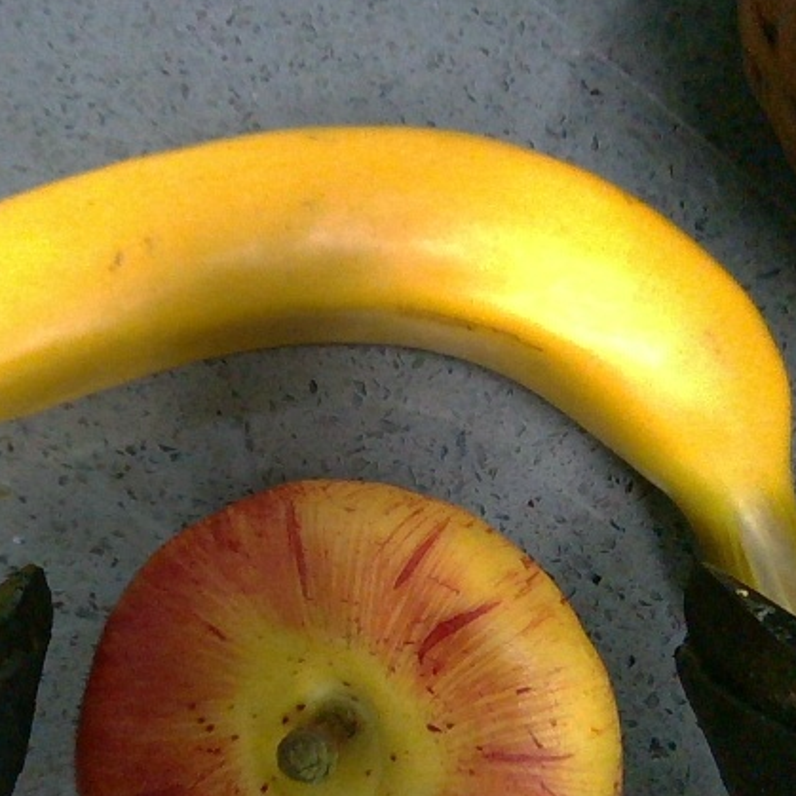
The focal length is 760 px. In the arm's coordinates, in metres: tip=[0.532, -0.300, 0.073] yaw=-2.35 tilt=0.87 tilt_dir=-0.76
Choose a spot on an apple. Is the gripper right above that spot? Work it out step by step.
Apple: at (350, 694)
Going straight down, the gripper lands at: (352, 579)
Offset right in the picture ~ -0.002 m
Offset up in the picture ~ -0.015 m
Picture right, in the arm's axes = (cos(yaw), sin(yaw)) = (cos(-2.35), sin(-2.35)) = (-0.703, -0.711)
Picture up, in the arm's axes = (-sin(yaw), cos(yaw)) = (0.711, -0.703)
Move = offset right * picture right + offset up * picture up = -0.002 * (-0.703, -0.711) + (-0.015) * (0.711, -0.703) = (-0.009, 0.012) m
Target = tip + move = (0.532, -0.300) + (-0.009, 0.012) = (0.523, -0.288) m
Distance to move = sqrt((-0.009)**2 + 0.012**2) = 0.015 m
Lined up (within 0.02 m)? 0.015 < 0.02, so yes
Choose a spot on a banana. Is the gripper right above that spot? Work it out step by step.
Banana: at (306, 274)
Going straight down, the gripper lands at: (352, 579)
Offset right in the picture ~ -0.007 m
Offset up in the picture ~ 0.050 m
Picture right, in the arm's axes = (cos(yaw), sin(yaw)) = (cos(-2.35), sin(-2.35)) = (-0.703, -0.711)
Picture up, in the arm's axes = (-sin(yaw), cos(yaw)) = (0.711, -0.703)
Move = offset right * picture right + offset up * picture up = -0.007 * (-0.703, -0.711) + 0.050 * (0.711, -0.703) = (0.040, -0.030) m
Target = tip + move = (0.532, -0.300) + (0.040, -0.030) = (0.572, -0.330) m
Distance to move = sqrt(0.040**2 + (-0.030)**2) = 0.050 m
Lined up (within 0.02 m)? 0.050 >= 0.02, so no
